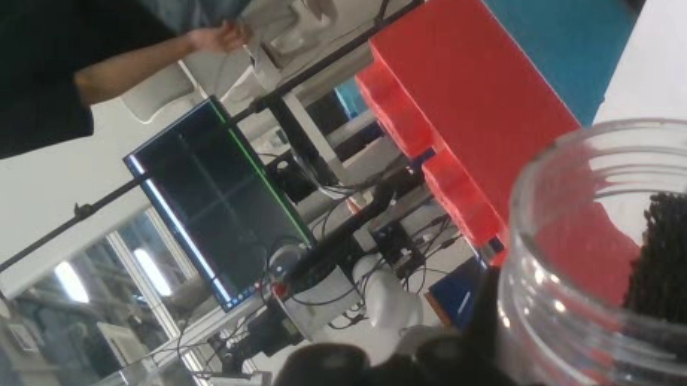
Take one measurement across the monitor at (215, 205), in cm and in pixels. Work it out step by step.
True span ≈ 27.3 cm
Endpoints: (175, 234), (265, 171)
Apparent span = √((265 - 175)² + (234 - 171)²) = 110 px
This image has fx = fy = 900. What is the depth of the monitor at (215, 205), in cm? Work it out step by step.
Depth = focal length × true span / apparent span = 900 × 27.3 / 110 = 223.4 cm
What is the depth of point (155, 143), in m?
2.330
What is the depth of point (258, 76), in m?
2.296
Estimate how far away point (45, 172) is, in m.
2.696
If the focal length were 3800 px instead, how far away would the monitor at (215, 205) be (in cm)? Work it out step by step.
Depth = focal length × true span / apparent span = 3800 × 27.3 / 110 = 943.1 cm
